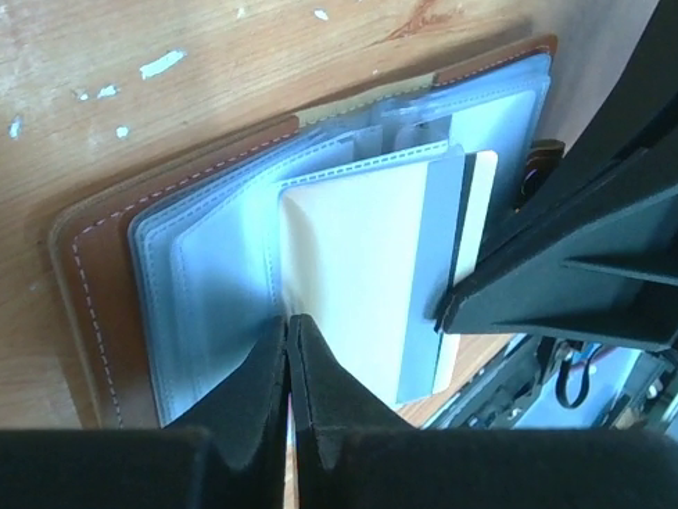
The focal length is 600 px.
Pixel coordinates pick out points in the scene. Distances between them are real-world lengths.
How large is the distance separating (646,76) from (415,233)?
8.7 centimetres

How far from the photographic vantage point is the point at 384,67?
0.145 meters

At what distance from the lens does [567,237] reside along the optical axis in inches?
6.42

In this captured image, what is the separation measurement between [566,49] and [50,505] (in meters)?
0.227

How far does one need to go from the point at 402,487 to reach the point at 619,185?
0.506 ft

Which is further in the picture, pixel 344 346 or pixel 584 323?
pixel 584 323

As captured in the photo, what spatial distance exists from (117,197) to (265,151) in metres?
0.033

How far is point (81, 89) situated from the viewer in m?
0.090

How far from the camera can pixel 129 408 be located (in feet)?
0.406

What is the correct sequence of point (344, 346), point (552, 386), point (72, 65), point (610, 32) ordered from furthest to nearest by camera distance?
point (552, 386)
point (610, 32)
point (344, 346)
point (72, 65)

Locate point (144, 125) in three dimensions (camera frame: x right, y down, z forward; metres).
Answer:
(-0.034, -0.023, 0.102)

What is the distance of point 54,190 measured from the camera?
0.095 meters

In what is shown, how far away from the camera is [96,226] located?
10.1 cm

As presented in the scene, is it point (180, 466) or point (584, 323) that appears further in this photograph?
point (584, 323)

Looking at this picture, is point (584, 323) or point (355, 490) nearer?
point (355, 490)

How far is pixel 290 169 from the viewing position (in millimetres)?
127

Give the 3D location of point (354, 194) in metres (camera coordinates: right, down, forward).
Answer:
(0.003, -0.014, 0.137)

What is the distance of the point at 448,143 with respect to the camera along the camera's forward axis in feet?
0.484

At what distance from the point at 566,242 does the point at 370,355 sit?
6.0cm

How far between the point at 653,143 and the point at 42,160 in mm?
160

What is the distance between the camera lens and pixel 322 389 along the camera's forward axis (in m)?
0.093

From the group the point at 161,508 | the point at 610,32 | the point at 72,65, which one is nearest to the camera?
the point at 161,508

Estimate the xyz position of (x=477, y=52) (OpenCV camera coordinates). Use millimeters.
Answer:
(39, -58, 173)
